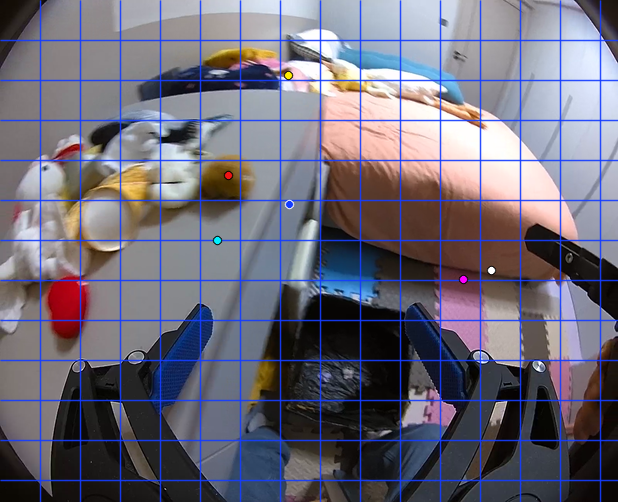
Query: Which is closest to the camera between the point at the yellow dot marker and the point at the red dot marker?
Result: The point at the red dot marker
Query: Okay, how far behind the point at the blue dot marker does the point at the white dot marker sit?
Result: 70 cm
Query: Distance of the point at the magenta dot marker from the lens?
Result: 99 cm
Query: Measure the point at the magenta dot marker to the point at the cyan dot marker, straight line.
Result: 119 cm
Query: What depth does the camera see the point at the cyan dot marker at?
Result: 16 cm
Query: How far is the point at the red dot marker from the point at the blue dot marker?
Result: 10 cm
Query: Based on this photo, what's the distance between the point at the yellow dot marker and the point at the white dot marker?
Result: 128 cm
